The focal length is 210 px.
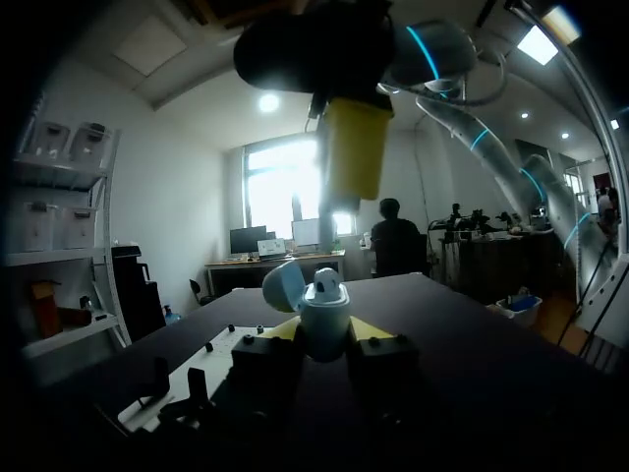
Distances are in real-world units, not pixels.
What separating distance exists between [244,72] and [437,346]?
14.20 inches

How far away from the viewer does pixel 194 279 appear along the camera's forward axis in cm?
207.0

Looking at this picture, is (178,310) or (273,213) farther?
(273,213)

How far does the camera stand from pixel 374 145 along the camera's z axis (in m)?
0.072

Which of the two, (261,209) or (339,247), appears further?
(261,209)

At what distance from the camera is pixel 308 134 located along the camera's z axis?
9.299 ft

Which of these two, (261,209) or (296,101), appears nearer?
(296,101)

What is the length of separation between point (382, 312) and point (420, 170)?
2.848 metres

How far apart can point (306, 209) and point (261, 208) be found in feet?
2.227

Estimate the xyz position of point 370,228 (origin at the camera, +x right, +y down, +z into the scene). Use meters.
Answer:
(0.617, -0.157, 2.720)

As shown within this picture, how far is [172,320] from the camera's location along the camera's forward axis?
1.295 m

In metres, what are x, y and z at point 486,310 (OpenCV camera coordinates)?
(0.291, 0.125, 0.271)

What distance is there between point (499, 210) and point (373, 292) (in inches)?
113.42

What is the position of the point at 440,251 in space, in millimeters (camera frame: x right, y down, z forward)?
(1433, 133, 2249)

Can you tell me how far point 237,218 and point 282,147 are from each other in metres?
1.284

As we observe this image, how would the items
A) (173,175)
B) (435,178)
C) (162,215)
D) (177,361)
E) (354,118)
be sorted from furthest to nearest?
1. (435,178)
2. (173,175)
3. (162,215)
4. (177,361)
5. (354,118)

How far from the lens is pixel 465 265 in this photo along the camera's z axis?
5.478ft

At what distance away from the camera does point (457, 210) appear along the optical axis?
1.730m

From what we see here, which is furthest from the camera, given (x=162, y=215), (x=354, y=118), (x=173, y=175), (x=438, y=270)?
(x=438, y=270)

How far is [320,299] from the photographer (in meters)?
0.102

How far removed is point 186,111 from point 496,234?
335.5 centimetres

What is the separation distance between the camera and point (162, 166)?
1644 millimetres

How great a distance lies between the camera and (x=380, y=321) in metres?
0.341
